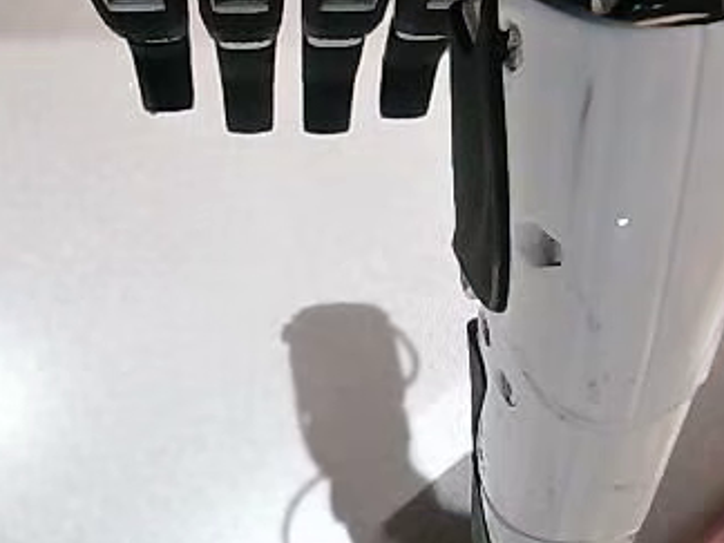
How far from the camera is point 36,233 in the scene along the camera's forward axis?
611mm

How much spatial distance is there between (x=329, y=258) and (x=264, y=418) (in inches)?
5.42

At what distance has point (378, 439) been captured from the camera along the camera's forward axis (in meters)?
0.57

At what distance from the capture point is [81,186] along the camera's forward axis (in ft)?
2.04

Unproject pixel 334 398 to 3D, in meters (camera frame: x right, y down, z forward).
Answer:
(-0.024, 0.097, 0.580)

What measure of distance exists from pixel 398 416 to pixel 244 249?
0.600ft

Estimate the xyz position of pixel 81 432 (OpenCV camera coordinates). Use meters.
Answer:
(-0.220, 0.125, 0.568)

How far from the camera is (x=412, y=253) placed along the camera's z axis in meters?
0.61

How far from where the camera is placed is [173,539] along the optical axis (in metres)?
0.55

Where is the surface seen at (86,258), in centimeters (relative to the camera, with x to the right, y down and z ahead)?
(-23.7, -1.1, 60.5)

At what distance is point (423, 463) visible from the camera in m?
0.57

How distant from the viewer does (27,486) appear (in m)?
0.56

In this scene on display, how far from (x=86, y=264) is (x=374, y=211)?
9.86 inches

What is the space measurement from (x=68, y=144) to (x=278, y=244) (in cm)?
21.9

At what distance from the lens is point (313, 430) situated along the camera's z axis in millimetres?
573

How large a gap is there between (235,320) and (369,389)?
0.394ft

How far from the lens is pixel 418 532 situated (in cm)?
55.6

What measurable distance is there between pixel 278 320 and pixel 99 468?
0.18m
